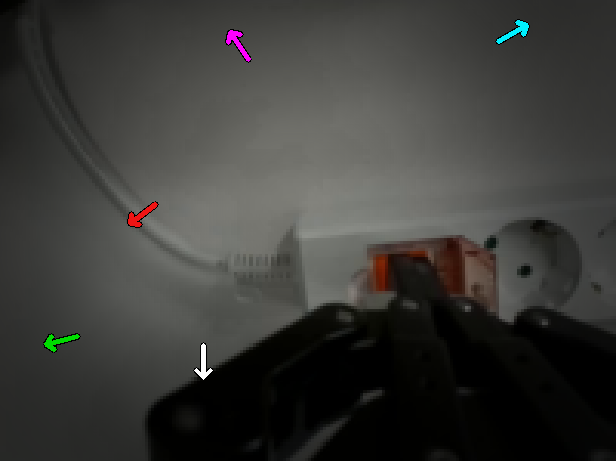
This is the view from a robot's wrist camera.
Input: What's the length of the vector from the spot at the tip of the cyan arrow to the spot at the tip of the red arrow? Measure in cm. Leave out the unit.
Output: 19.1
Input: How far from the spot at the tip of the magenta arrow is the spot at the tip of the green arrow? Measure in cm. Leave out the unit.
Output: 17.0
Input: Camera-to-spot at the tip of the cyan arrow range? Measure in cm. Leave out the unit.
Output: 19.2
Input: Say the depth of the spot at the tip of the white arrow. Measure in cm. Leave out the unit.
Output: 9.7
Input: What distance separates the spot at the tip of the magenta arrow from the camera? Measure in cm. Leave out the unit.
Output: 19.6
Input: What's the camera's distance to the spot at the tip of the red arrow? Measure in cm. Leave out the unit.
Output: 21.7
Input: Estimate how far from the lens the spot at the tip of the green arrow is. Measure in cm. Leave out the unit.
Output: 23.2
